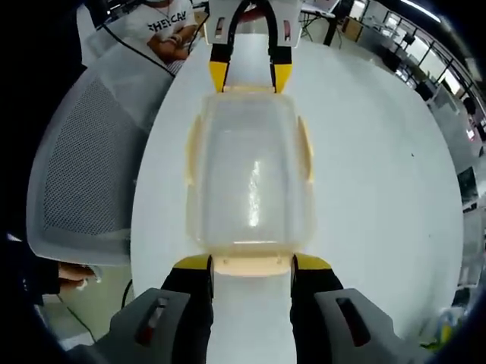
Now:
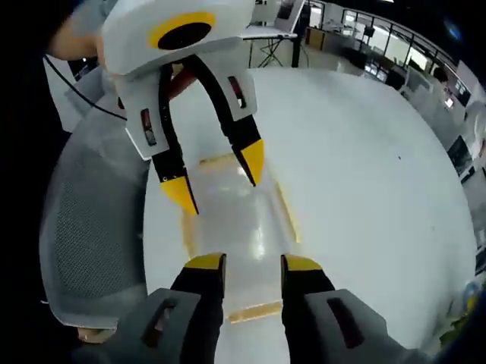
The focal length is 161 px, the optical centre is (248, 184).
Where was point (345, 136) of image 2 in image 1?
[365, 121]
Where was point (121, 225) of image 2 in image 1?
[118, 168]
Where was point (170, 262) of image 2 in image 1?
[159, 210]
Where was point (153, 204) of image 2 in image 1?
[153, 148]
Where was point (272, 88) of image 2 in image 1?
[300, 58]
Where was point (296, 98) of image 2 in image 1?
[322, 73]
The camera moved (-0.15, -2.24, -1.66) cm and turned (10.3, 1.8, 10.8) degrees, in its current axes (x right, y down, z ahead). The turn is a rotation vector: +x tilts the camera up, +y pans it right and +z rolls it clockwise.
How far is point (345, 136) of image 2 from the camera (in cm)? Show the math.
Match in image 1: (365, 121)
Lens distortion: too large to triangulate
Depth by eye ≈ 30.8 cm
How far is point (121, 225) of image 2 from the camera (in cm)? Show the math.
Match in image 1: (118, 168)
Lens distortion: too large to triangulate
Depth by eye ≈ 22.5 cm
